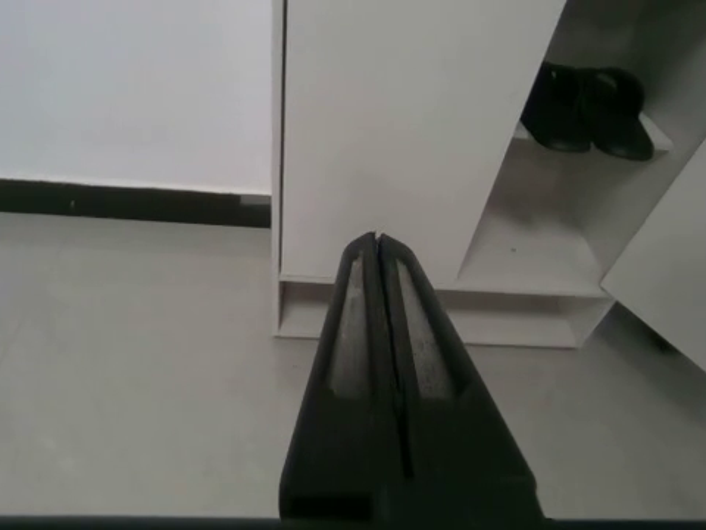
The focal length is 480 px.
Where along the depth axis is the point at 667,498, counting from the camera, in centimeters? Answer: 64.0 cm
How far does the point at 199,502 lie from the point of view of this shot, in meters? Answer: 0.557 m
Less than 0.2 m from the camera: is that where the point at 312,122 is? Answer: nope
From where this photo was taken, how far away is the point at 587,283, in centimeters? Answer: 69.8 cm
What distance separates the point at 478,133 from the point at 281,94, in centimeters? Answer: 19.9 cm
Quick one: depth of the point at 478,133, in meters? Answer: 0.491 m
